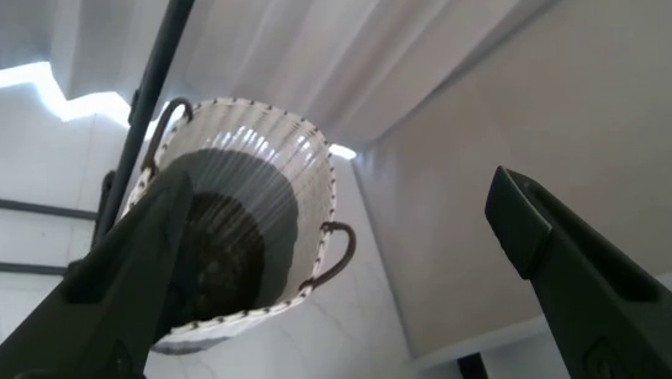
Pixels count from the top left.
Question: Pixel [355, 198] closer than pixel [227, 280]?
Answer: Nope.

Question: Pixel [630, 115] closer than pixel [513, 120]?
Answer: Yep.

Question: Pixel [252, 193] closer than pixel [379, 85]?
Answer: Yep.

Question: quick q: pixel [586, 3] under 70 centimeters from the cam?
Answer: Nope.

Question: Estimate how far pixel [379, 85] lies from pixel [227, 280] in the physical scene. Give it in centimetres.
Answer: I'd say 77.3 centimeters.

